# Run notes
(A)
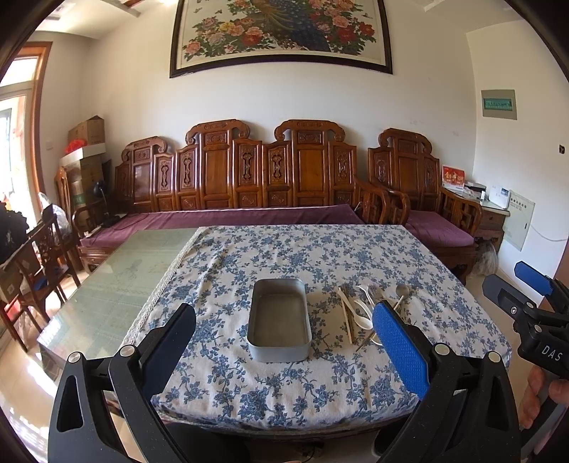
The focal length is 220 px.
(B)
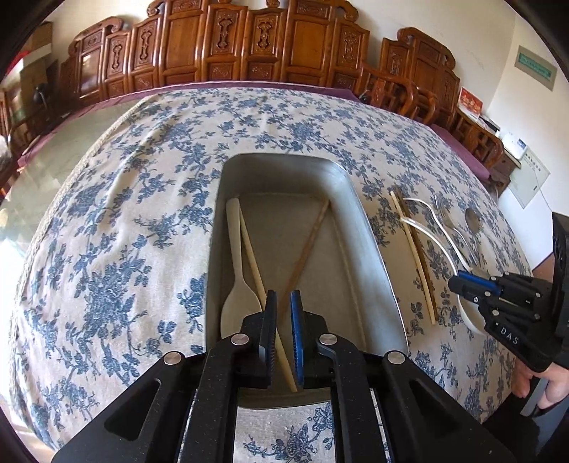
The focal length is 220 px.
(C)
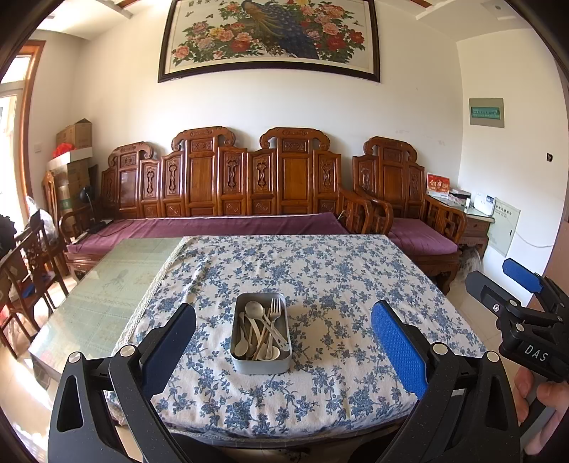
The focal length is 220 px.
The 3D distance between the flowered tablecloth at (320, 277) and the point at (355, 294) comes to 5 inches.
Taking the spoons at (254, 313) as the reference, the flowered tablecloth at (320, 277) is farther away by 8 inches.
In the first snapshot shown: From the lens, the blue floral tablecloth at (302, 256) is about 29 inches away.
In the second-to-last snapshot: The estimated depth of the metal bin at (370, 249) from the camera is 6 inches.
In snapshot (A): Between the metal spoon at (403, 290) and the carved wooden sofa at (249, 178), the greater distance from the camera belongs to the carved wooden sofa.
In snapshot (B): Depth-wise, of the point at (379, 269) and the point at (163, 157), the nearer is the point at (379, 269).
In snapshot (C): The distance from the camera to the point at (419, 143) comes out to 60 inches.
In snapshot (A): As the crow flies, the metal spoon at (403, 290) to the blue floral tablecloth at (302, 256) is 14 inches.
